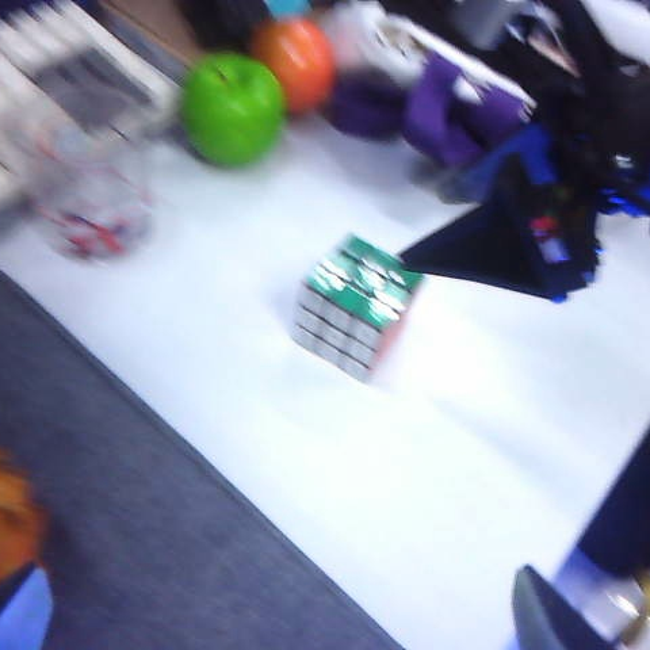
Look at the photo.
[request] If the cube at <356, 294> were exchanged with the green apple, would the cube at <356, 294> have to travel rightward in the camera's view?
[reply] No
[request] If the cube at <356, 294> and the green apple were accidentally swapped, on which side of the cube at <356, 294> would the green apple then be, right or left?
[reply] Right
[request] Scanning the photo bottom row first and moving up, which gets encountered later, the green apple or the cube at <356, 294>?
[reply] The green apple
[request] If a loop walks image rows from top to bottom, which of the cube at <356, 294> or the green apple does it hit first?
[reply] The green apple
